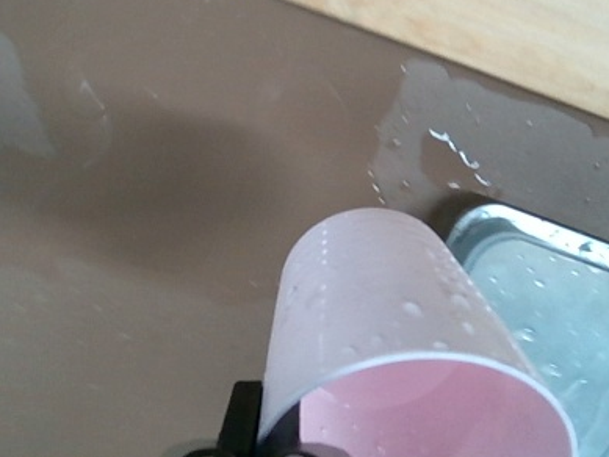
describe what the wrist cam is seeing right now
A pink cup with water droplets on it is at the gripper, above a brown surface with patches of spilled water. To the right is part of a shiny-rimmed tray or container with droplets on it, and a light wooden edge runs across the top right corner.

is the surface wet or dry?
Wet in places

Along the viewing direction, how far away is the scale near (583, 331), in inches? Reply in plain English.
The scale near (583, 331) appears at a camera distance of 12 inches.

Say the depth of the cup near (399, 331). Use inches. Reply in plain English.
The z-distance from the camera to the cup near (399, 331) is 5 inches.

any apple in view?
No, no apple

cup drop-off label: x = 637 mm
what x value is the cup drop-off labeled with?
The cup drop-off is labeled x = 637 mm.

